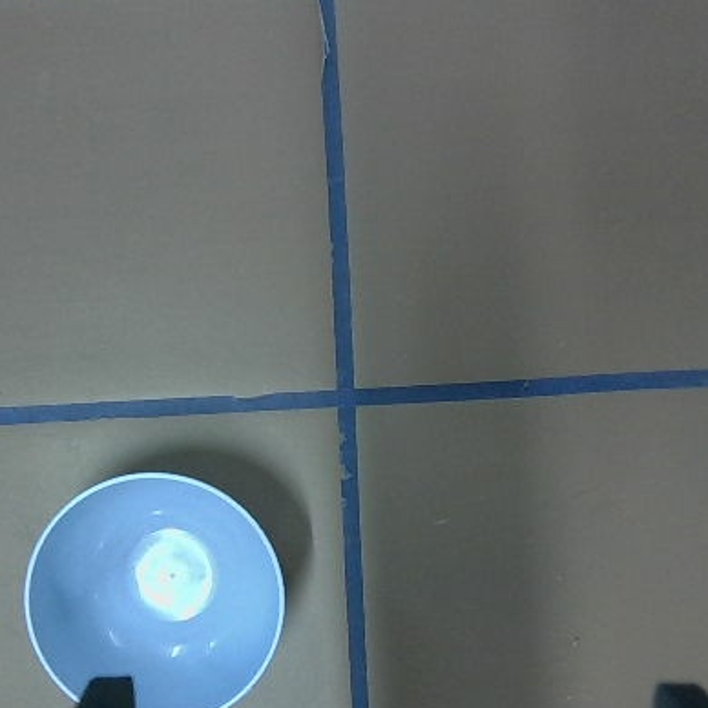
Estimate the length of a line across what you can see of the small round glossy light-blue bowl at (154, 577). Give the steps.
Actual span ≈ 13.6 cm
Edges: (37, 547), (274, 647)
Span in the image = √((274 − 37)² + (647 − 547)²) = 257 px
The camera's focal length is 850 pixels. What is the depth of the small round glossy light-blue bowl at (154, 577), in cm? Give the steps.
Distance = focal length × actual span ÷ span in the image = 850 × 13.6 ÷ 257 = 45.0 cm
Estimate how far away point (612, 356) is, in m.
0.47
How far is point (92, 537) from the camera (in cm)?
46.6
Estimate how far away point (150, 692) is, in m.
0.47
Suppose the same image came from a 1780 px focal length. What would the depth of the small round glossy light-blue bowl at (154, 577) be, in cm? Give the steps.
Distance = focal length × actual span ÷ span in the image = 1780 × 13.6 ÷ 257 = 94.2 cm
